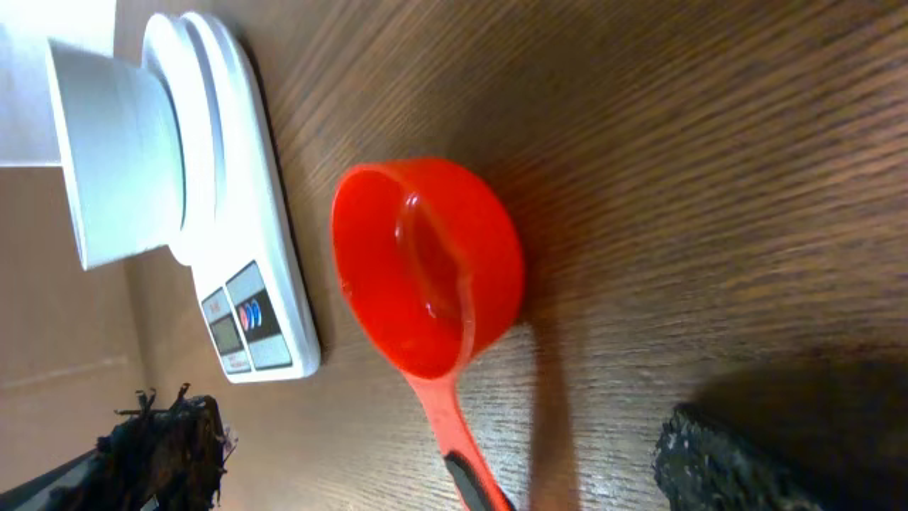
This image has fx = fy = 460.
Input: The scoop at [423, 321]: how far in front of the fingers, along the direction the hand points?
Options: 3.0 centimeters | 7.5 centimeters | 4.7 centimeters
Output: 4.7 centimeters
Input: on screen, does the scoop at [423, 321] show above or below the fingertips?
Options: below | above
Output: above
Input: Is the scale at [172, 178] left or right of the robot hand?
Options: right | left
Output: left
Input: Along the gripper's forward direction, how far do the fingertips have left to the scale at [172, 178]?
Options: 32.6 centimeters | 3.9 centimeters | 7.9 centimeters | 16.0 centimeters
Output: 16.0 centimeters
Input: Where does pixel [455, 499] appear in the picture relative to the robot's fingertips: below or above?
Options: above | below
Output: below
